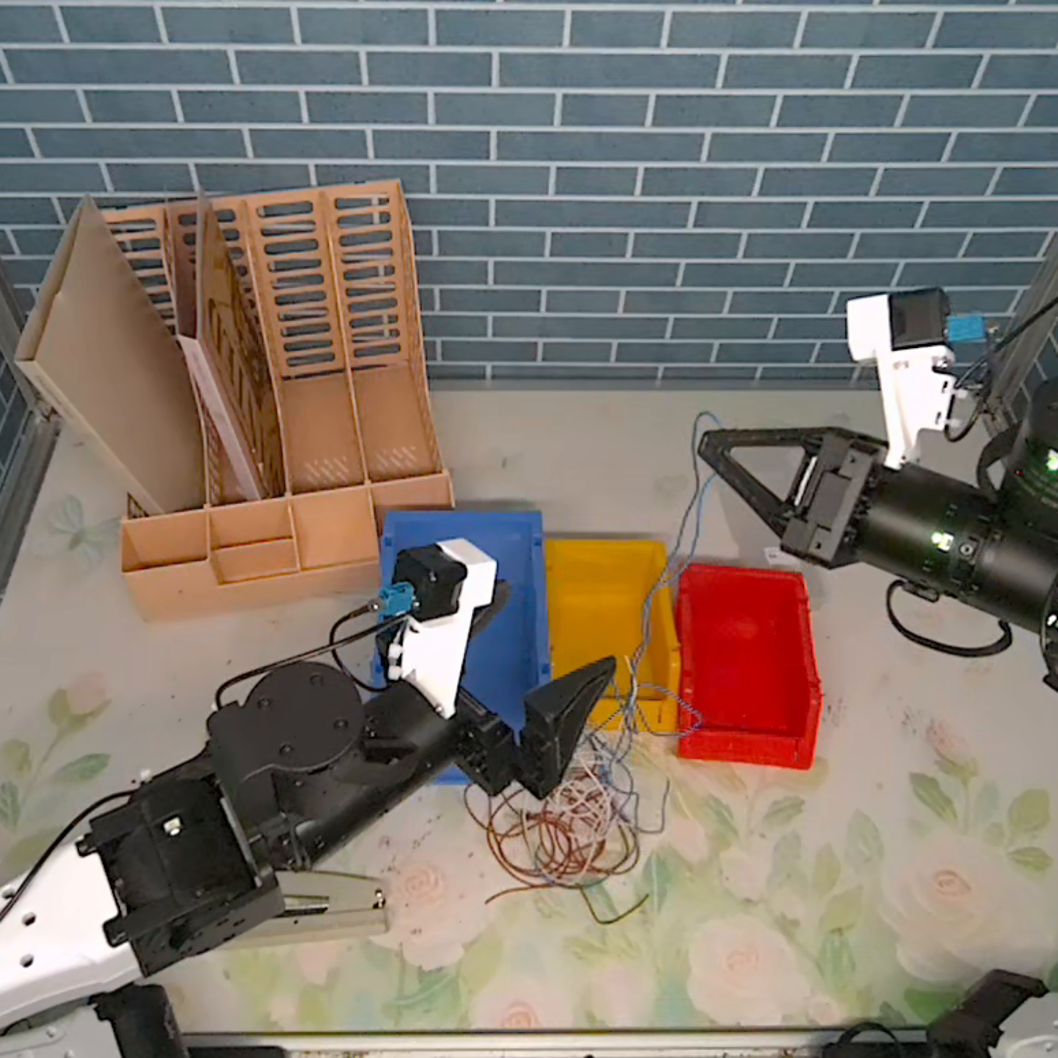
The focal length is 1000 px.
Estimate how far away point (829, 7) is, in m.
0.913
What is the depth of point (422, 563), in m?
0.518
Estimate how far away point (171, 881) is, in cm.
49.0
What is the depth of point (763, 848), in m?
0.880
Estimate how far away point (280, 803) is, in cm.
48.6
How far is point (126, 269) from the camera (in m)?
1.053
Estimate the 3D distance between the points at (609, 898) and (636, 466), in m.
0.490
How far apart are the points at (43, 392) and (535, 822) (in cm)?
56.8
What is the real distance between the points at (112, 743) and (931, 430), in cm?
77.0
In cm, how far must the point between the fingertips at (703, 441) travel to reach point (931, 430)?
12.0
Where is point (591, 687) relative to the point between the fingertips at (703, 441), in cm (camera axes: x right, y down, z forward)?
-6.3, 14.4, 1.3
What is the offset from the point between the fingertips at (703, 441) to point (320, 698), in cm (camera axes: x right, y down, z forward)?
-20.4, 12.6, -9.6
